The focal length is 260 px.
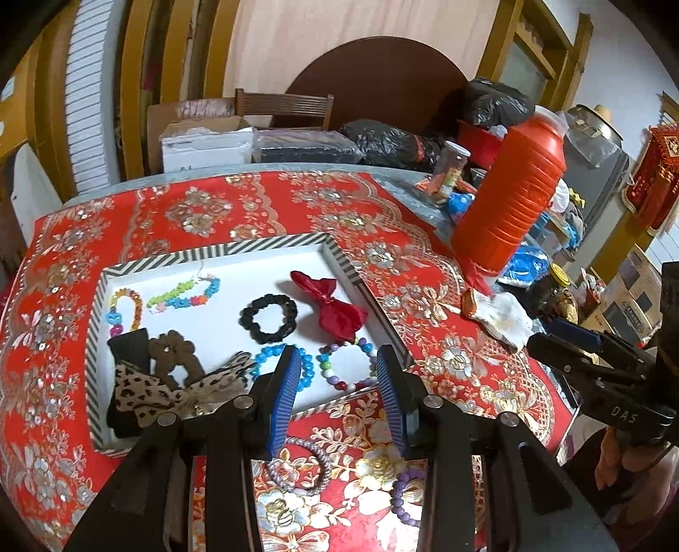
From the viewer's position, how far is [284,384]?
0.294ft

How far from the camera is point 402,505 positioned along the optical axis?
0.178 m

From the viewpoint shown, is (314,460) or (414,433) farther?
(314,460)

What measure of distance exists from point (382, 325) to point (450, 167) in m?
0.489

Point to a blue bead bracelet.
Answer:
[306,373]

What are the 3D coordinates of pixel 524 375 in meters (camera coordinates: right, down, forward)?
(0.292, 0.142, 0.319)

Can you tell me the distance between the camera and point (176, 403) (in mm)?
177

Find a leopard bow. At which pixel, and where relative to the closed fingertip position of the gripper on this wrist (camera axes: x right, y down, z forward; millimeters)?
[152,393], offset (-155, 55, 32)

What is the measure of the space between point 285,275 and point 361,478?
0.262m

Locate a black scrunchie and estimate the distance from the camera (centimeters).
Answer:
(268, 319), 29.4 centimeters

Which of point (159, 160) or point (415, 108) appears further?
point (415, 108)

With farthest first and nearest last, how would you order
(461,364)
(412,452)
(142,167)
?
(142,167), (461,364), (412,452)

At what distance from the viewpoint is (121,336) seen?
0.629ft

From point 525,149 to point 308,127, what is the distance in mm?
927

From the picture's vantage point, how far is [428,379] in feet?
0.942

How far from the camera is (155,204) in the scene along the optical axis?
0.397 metres

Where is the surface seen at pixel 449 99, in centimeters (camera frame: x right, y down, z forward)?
(60.0, -101.8, 106.8)

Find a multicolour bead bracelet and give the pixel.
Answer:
(345, 367)

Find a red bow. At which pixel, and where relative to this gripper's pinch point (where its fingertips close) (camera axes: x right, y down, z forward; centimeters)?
[335, 308], offset (-0.5, -0.8, 17.0)

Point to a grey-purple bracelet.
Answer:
[298,465]

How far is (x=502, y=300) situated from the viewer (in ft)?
1.217

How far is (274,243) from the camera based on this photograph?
34.7 centimetres

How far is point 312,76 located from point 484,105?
759mm
